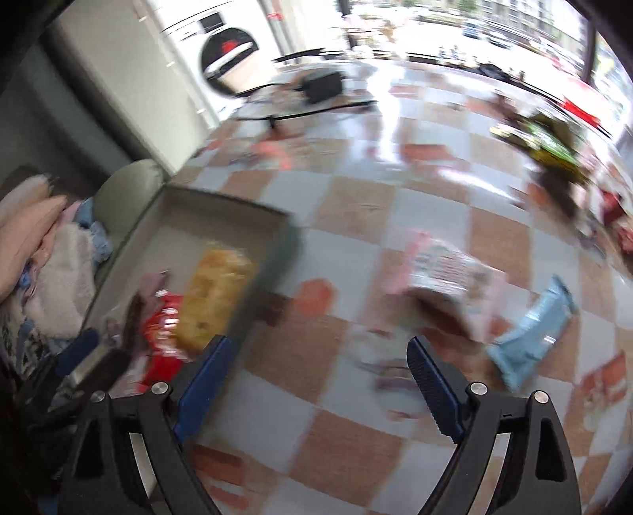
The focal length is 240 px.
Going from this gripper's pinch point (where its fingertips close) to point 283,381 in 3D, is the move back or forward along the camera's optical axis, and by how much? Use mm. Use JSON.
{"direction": "forward", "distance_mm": 27}

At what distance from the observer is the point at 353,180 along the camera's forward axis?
0.21 m

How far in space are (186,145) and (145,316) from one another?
0.90m

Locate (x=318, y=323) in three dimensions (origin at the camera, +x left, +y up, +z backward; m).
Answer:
(0.000, -0.037, -0.168)

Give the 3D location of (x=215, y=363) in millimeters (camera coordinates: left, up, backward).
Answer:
(44, -40, -92)

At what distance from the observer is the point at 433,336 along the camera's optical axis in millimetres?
144

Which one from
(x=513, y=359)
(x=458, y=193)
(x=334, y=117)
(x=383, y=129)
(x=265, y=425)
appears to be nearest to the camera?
(x=513, y=359)

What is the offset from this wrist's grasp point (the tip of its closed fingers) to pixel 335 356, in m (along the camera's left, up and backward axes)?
(-0.010, -0.021, -0.026)

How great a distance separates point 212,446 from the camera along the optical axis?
142mm

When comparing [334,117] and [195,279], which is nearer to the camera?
[195,279]

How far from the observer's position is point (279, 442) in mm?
137

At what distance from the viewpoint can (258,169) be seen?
10.13 inches

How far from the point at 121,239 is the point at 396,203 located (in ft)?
2.05

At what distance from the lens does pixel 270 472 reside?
127 millimetres

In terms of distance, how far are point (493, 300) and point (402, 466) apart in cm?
12.7

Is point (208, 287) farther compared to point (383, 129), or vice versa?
point (383, 129)

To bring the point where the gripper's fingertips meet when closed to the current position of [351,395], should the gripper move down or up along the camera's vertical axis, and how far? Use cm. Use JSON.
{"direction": "down", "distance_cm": 4.4}

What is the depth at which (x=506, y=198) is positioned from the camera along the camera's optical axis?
0.558 ft

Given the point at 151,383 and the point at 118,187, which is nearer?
the point at 151,383

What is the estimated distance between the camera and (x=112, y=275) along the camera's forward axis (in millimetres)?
215

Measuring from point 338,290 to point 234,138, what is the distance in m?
0.29

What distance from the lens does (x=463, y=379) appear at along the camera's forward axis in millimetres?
73

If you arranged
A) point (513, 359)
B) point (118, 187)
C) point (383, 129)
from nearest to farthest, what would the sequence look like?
point (513, 359) → point (383, 129) → point (118, 187)

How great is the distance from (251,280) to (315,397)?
8.8 cm

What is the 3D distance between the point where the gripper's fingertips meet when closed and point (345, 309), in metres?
0.04

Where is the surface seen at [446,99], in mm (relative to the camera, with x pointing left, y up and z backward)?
(-182, 246, -251)

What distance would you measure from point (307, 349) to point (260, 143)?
0.856ft
